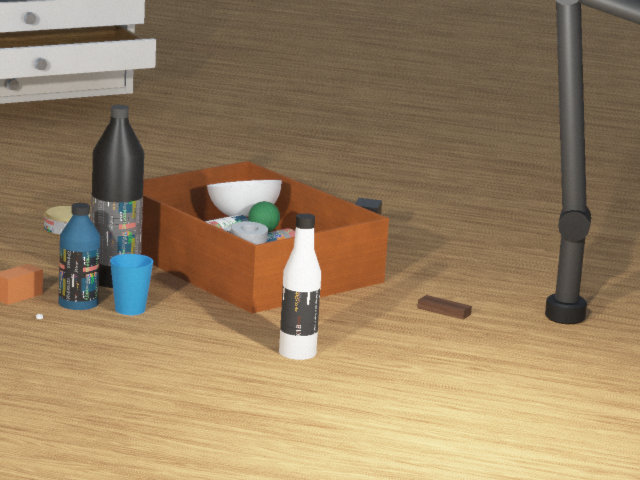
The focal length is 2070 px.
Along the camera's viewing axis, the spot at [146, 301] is 11.4 feet out.
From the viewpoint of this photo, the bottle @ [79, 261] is 11.3 feet away.
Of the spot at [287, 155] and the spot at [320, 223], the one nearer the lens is the spot at [320, 223].
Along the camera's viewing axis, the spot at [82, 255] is 11.3 feet out.
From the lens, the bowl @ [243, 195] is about 12.2 feet away.
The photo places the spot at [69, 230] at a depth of 11.3 feet.
